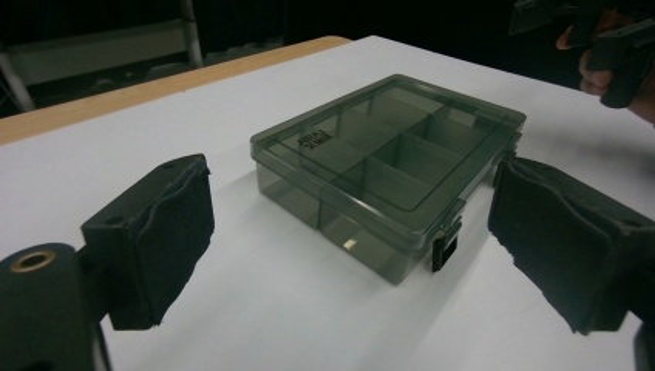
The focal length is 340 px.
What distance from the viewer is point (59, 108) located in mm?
376

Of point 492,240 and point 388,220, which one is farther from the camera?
point 492,240

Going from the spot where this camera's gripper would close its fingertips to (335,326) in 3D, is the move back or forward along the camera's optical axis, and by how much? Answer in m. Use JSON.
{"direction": "forward", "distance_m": 0.066}

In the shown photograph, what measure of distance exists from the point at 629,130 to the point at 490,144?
29.2 cm

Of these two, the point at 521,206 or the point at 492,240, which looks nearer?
the point at 521,206

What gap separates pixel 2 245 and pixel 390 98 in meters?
0.303

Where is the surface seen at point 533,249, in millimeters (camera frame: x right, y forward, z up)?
(49, 79, -15)

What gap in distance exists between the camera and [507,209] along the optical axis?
3.43 inches

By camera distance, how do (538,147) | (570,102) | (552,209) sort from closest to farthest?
(552,209) → (538,147) → (570,102)

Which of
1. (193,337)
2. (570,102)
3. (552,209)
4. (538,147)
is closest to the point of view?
(552,209)

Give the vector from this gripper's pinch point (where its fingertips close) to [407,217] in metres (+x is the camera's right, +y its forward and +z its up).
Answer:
(0.033, 0.069, -0.015)

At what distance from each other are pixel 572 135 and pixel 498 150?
21.0 cm

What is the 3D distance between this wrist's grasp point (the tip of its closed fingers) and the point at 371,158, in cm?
12.2

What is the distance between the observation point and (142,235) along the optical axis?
0.065 m

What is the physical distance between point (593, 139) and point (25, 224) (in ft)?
1.735

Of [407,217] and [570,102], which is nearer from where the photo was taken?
[407,217]

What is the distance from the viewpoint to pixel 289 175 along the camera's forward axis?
0.216 m

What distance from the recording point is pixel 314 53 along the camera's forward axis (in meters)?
0.554

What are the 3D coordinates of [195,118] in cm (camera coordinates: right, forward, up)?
(-13.6, 34.3, 6.9)

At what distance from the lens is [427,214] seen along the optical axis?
7.22 inches

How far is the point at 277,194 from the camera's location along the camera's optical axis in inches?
9.54

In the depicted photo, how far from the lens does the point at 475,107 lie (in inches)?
12.23

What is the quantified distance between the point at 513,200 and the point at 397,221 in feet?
0.306

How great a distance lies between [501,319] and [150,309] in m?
0.186

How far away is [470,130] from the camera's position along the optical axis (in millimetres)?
276

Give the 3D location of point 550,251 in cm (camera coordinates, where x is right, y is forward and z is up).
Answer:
(5.0, 7.5, -1.5)

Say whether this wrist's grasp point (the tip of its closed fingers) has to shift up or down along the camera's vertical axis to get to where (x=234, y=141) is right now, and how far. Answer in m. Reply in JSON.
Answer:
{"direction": "up", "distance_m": 0.043}
